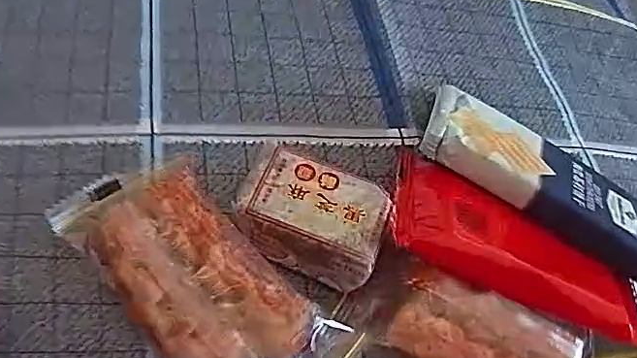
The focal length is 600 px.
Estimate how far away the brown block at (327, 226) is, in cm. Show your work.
Actual span ~ 5.0 cm
Endpoints: (240, 191), (379, 247)
Span in the image = sqrt((379 - 240)**2 + (247 - 191)**2) = 150 px
Depth = focal length * actual span / span in the image = 600 * 5.0 / 150 = 20.0 cm
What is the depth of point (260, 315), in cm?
17.8
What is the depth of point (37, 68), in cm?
23.5
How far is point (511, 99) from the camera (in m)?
0.28
